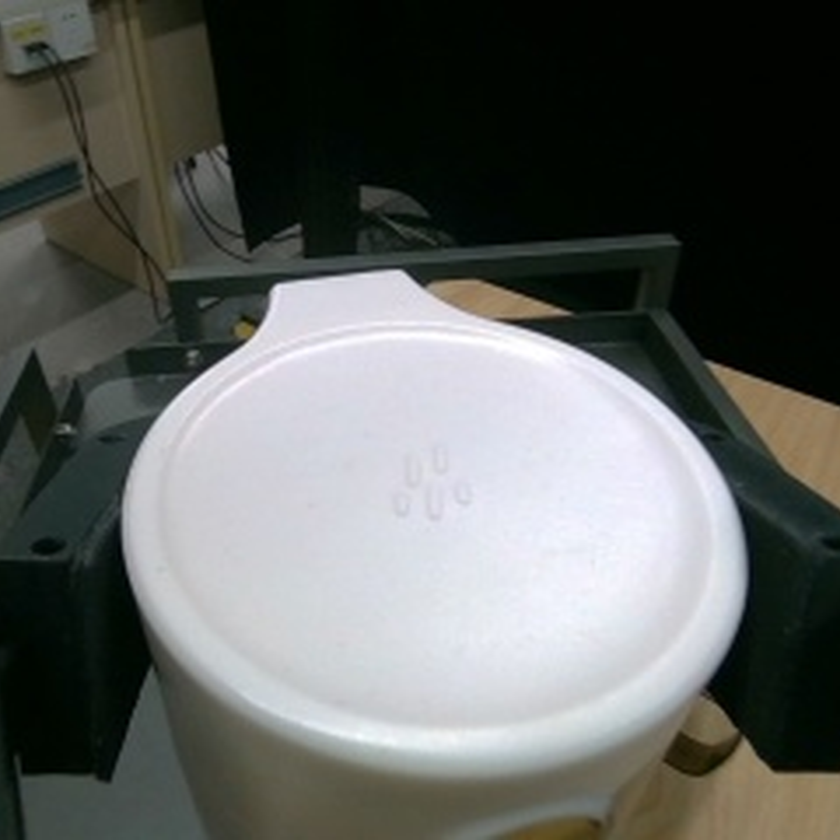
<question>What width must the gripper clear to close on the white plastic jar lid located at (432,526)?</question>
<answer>~5.8 cm.</answer>
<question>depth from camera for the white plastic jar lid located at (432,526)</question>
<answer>~7.2 cm.</answer>
